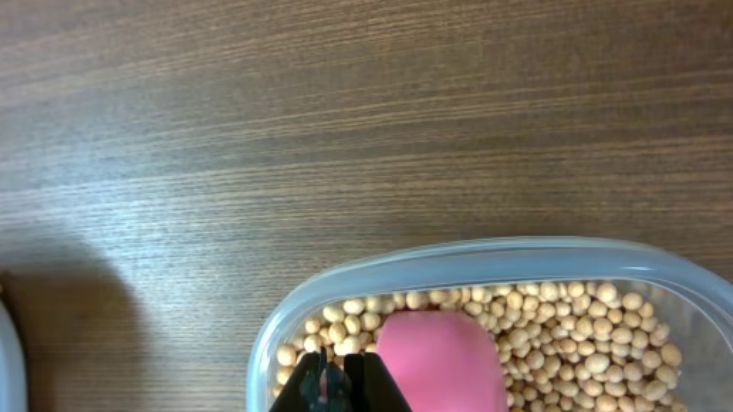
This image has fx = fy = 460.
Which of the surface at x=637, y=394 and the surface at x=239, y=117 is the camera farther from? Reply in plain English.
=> Comparing the surface at x=637, y=394 with the surface at x=239, y=117, the object at greater depth is the surface at x=239, y=117.
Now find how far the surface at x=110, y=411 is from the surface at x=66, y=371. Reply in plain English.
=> The 3D distance between the surface at x=66, y=371 and the surface at x=110, y=411 comes to 35 millimetres.
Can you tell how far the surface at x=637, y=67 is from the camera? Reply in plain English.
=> The camera is separated from the surface at x=637, y=67 by 210 millimetres.
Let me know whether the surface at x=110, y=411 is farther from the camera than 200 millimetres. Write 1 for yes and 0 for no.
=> 1
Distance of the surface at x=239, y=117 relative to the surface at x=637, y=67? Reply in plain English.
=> Between the surface at x=637, y=67 and the surface at x=239, y=117, the distance is 191 millimetres.
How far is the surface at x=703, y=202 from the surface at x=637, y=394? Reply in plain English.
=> Between the surface at x=703, y=202 and the surface at x=637, y=394, the distance is 88 millimetres.
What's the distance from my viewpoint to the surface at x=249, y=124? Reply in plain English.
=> The z-distance from the camera to the surface at x=249, y=124 is 240 millimetres.
